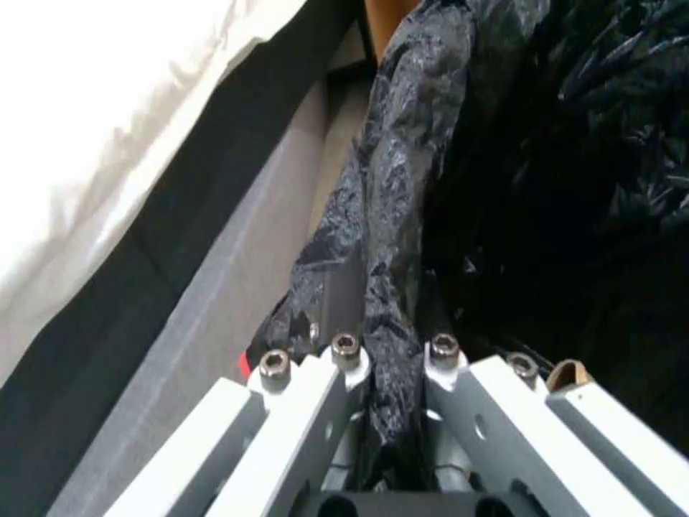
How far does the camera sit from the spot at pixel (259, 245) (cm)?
I'd estimate 51.1 centimetres.
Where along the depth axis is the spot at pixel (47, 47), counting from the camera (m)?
0.267 metres.
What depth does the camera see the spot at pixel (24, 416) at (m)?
Close to 0.276 metres.
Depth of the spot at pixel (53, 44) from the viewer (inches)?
10.6 inches.
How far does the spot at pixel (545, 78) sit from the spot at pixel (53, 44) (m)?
I'd say 0.346 metres.
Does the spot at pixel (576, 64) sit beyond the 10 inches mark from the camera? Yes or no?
no
